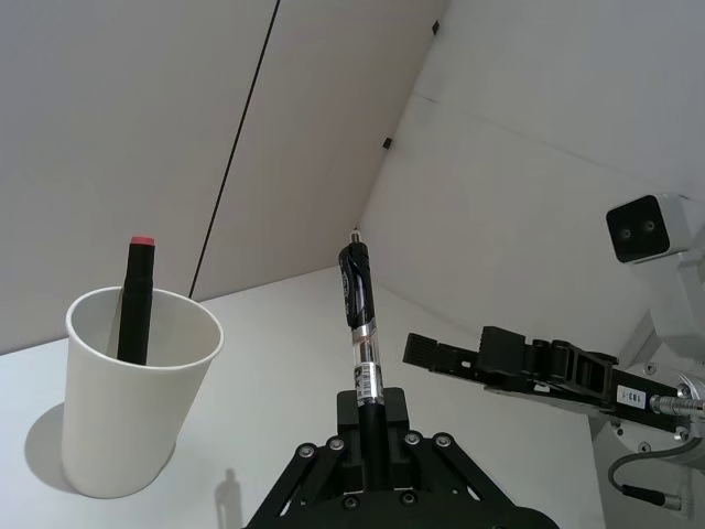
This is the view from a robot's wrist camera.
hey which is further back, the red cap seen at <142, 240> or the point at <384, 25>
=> The point at <384, 25>
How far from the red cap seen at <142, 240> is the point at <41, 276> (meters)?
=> Approx. 0.130 m
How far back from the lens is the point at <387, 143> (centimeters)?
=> Approx. 77.9 cm
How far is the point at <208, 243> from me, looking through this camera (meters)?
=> Approx. 0.494 m
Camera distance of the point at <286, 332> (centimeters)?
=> Approx. 53.9 cm
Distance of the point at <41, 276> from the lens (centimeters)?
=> Approx. 33.8 cm
